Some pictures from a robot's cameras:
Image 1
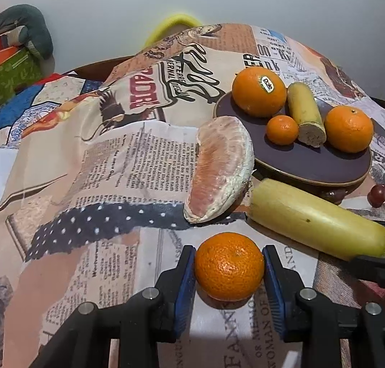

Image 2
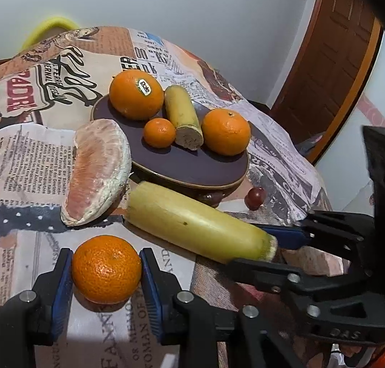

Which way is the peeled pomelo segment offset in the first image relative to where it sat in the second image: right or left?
right
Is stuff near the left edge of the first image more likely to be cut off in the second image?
yes
